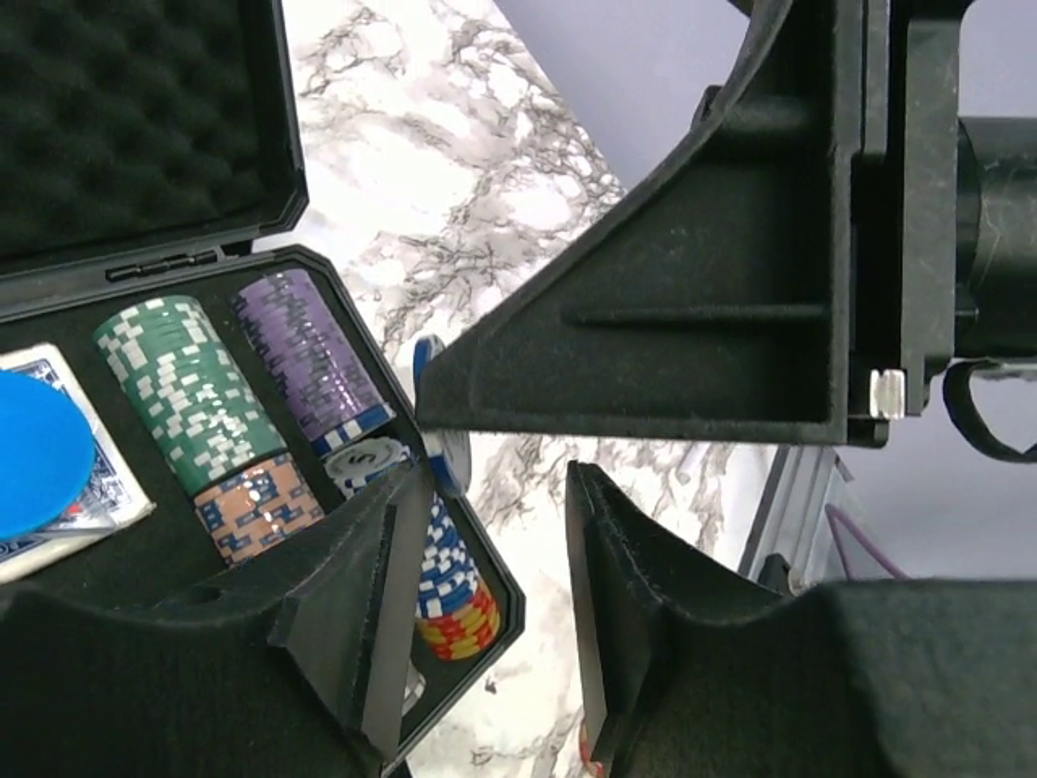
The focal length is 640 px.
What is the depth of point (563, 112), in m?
0.60
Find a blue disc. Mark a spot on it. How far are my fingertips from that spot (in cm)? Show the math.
Where the fingertips would meet: pixel (495, 477), depth ≈ 14.9 cm
Blue disc: pixel (44, 430), depth ≈ 18.4 cm
Forward = object depth - fingertip depth = 18.4 - 14.9 = 3.5 cm
Right of the fingertips ≈ -13.3 cm
Down from the fingertips ≈ -0.9 cm
Distance = √(forward² + right² + down²) = √(3.5² + (-13.3)² + (-0.9)²) = 13.8 cm
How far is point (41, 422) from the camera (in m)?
0.18
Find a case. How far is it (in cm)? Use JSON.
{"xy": [159, 660], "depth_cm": 4.5}
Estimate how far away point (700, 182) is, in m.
0.13
